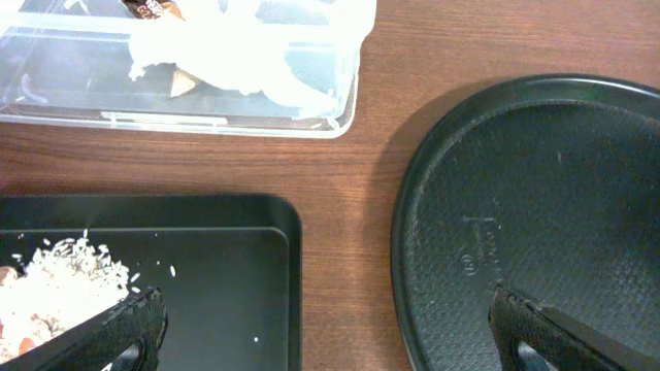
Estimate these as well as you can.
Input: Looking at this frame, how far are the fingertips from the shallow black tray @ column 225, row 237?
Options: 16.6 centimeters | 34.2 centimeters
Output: 16.6 centimeters
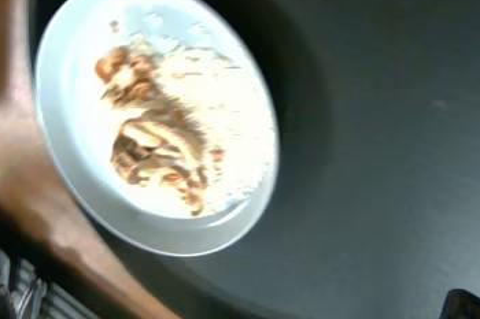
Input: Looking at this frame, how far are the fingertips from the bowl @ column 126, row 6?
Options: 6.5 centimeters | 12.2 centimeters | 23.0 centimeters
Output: 23.0 centimeters
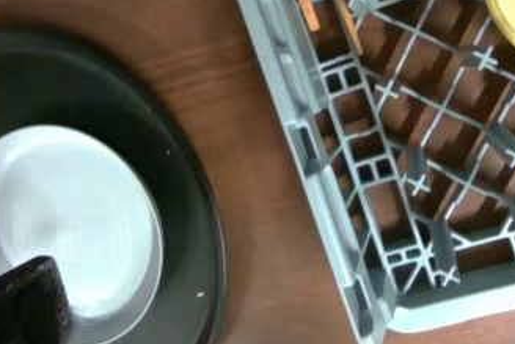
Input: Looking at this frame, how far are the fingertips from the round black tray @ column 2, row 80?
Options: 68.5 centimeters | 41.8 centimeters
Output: 41.8 centimeters
